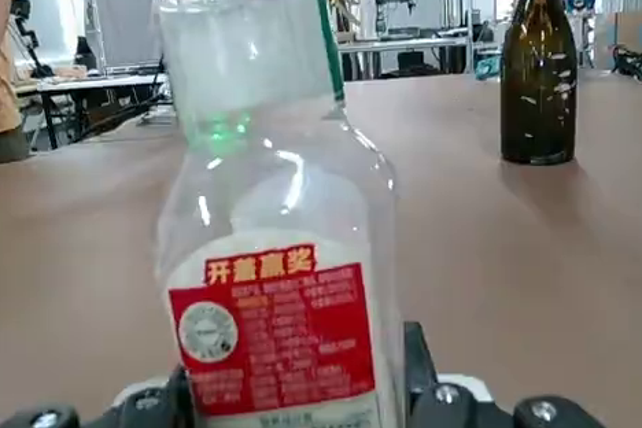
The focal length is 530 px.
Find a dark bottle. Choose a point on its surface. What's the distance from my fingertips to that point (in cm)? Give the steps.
Where the fingertips would meet: at (315, 340), depth ≈ 15.6 cm
Dark bottle: at (539, 55), depth ≈ 59.4 cm
Forward = object depth - fingertip depth = 59.4 - 15.6 = 43.8 cm
Right of the fingertips ≈ 22.7 cm
Down from the fingertips ≈ -16.6 cm
Total distance = √(forward² + right² + down²) = √(43.8² + 22.7² + (-16.6)²) = 52.1 cm
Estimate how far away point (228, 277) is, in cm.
10.7
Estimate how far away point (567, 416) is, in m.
0.096
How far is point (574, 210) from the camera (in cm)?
46.5
